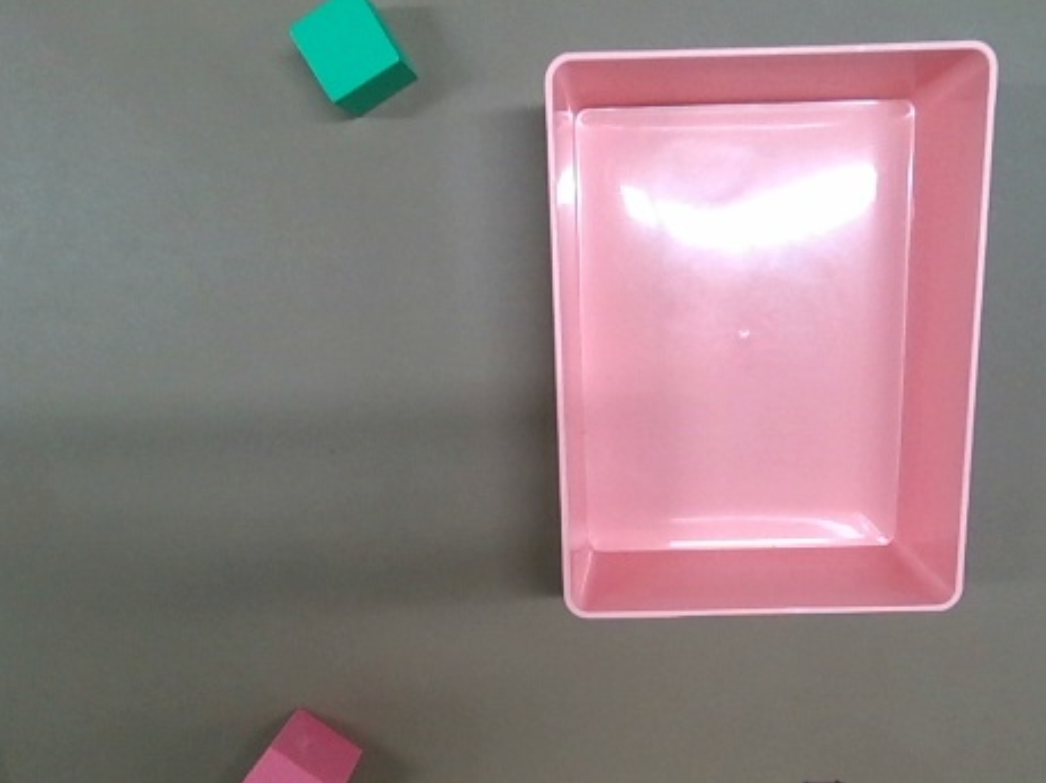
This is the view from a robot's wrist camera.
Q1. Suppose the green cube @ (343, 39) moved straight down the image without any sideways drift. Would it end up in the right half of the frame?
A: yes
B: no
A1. B

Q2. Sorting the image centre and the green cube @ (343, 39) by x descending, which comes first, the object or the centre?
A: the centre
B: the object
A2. A

